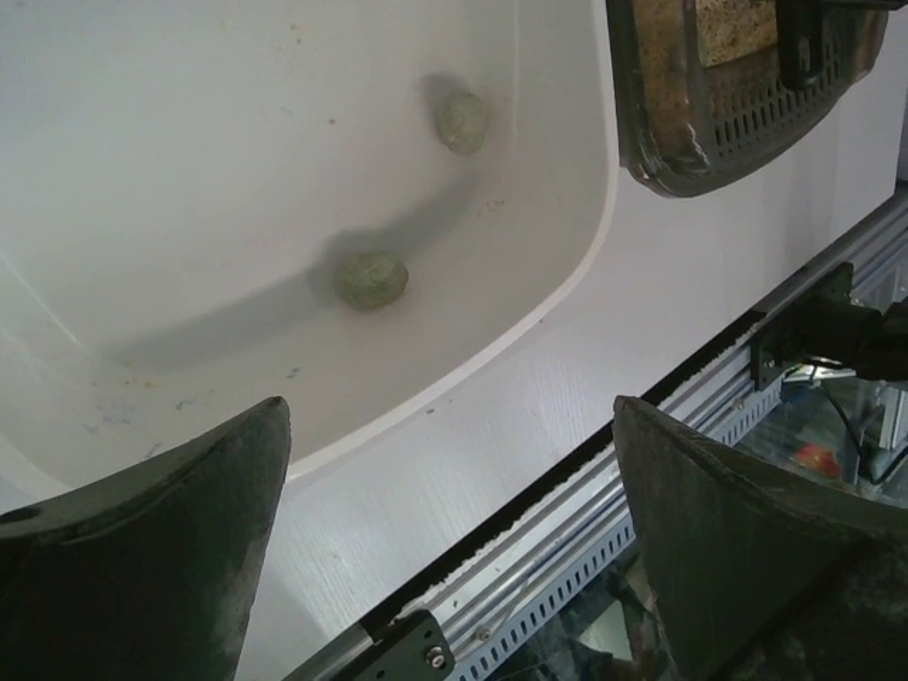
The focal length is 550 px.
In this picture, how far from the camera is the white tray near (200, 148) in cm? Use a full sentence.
Looking through the camera, the white tray is about 23.3 cm away.
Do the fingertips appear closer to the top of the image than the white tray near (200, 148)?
No.
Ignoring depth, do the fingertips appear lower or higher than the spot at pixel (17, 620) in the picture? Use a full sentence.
The fingertips are higher in the picture.
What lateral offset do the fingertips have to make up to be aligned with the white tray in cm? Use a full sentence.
The sideways correction needed to align the end effector with the white tray is 10.7 cm left.
